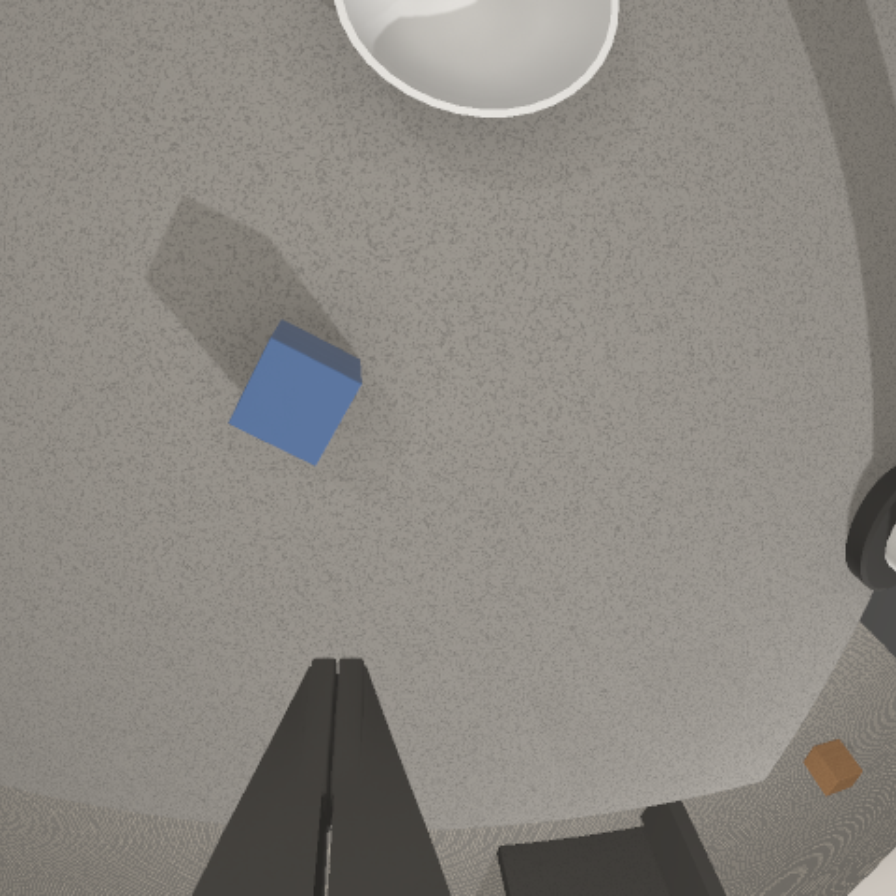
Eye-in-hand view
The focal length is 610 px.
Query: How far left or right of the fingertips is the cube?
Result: 1.9 cm left.
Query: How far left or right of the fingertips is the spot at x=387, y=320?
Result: 1.4 cm right.
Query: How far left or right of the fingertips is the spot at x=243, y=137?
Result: 4.3 cm left.
